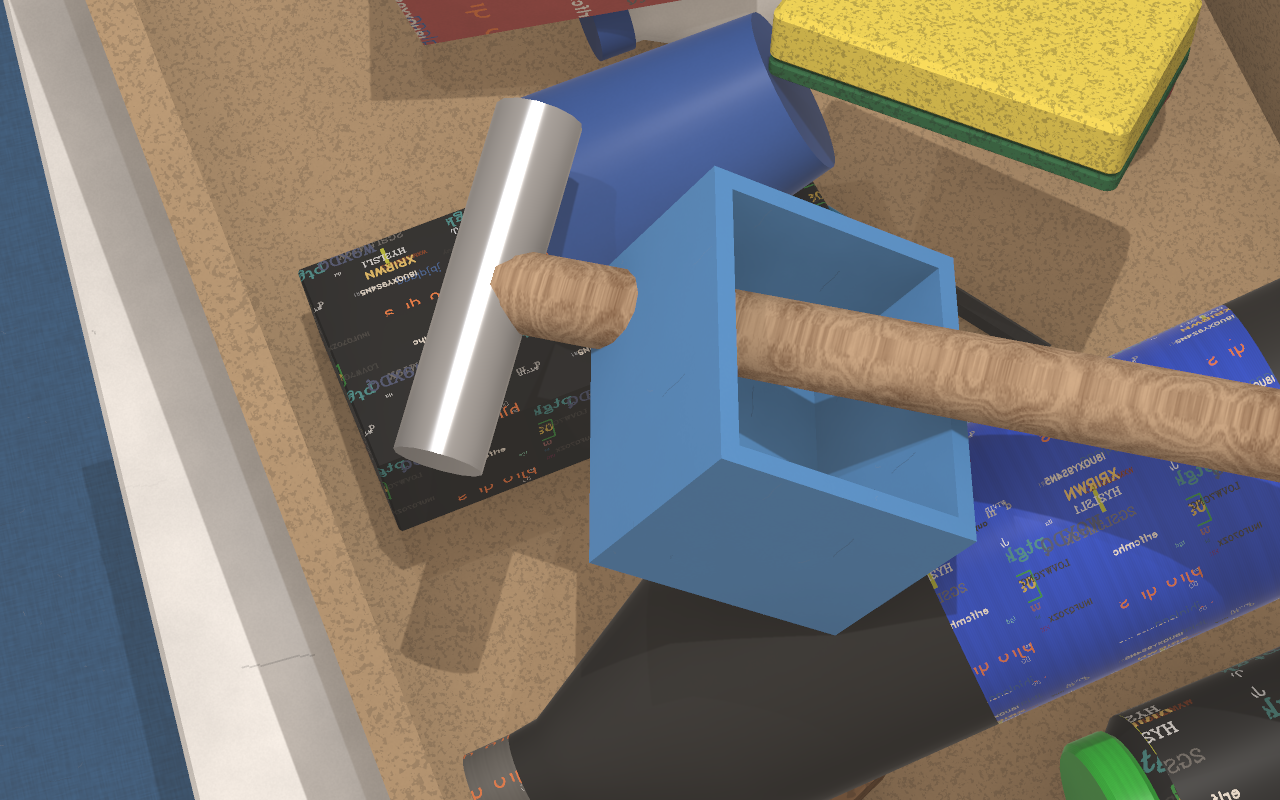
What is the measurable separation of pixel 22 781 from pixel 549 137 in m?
1.044

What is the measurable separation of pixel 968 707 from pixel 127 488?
1.054 feet

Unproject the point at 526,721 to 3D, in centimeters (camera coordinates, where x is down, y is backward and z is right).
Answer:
(11.1, -88.0, -3.9)

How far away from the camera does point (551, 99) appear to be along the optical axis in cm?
81.9

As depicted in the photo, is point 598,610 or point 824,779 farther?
point 598,610

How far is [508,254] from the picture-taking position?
0.747 metres

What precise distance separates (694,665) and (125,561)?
103.1cm

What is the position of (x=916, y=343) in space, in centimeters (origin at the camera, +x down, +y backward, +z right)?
(-1.6, -70.7, 7.6)

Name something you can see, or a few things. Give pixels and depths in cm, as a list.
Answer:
- bin (686, 419): 68.5 cm
- hammer (777, 341): 71.7 cm

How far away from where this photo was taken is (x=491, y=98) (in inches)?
37.42

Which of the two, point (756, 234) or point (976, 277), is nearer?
point (756, 234)

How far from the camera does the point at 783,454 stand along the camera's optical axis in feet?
2.516

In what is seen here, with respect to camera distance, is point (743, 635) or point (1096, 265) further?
point (1096, 265)

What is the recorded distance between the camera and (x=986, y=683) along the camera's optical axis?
29.64 inches

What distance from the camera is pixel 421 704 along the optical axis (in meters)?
0.881

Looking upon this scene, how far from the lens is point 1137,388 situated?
2.254ft

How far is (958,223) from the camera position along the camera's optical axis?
0.938 m

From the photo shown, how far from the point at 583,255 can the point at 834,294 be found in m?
0.092
